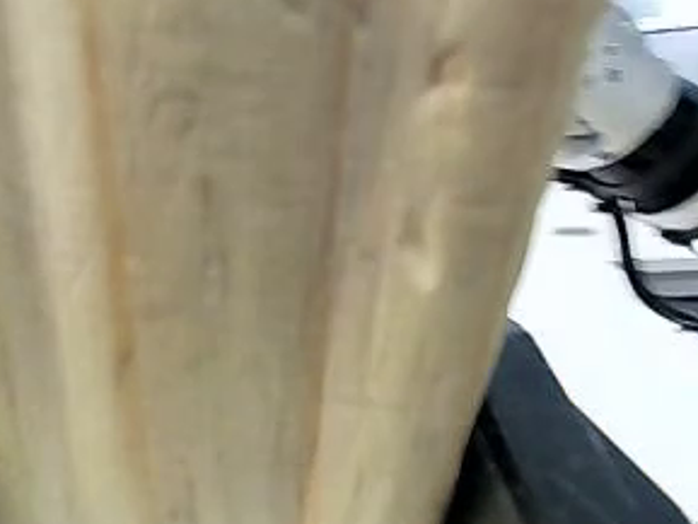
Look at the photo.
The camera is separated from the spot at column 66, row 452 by 5.8 centimeters.
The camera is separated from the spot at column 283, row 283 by 5.3 centimeters.
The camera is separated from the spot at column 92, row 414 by 5.6 centimeters.
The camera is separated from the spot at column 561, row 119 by 5.2 centimeters.
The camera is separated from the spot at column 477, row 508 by 6.5 centimeters.
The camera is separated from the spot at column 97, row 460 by 5.8 centimeters.
